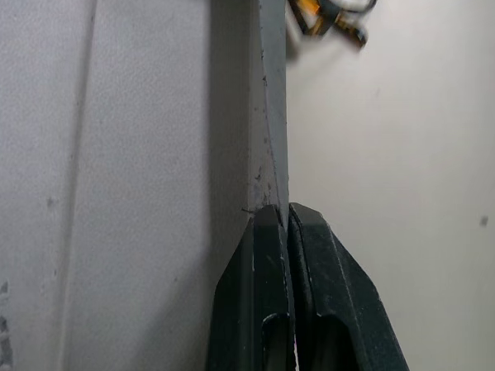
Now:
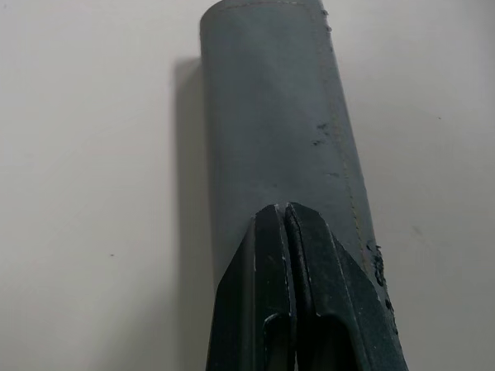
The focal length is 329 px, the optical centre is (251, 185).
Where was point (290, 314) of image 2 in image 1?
on the gripper
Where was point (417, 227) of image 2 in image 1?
hidden
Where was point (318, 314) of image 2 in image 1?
on the gripper
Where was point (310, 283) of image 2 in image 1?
on the gripper
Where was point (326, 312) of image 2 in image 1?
on the gripper
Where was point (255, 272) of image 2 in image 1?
on the gripper
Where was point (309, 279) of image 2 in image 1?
on the gripper
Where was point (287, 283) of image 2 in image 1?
on the gripper
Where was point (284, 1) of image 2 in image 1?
out of view
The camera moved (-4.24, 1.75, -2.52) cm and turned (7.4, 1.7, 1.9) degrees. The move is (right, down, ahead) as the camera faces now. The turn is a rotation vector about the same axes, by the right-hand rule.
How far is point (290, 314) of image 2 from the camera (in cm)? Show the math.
Same point in image 1: it moves with the camera, so can't triangulate
Depth by eye: about 5.8 cm
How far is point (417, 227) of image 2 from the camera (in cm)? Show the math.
Same point in image 1: hidden, so can't triangulate
Depth by eye: about 13.2 cm
